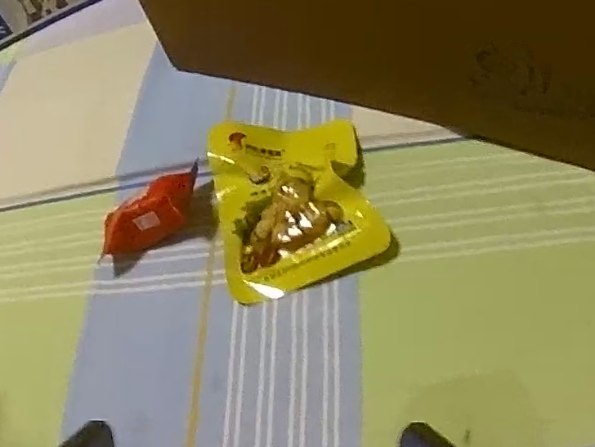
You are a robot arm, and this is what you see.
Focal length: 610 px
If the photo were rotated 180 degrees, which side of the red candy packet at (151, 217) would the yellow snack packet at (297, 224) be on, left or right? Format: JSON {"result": "left"}
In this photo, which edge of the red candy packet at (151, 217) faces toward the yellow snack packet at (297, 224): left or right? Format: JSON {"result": "right"}
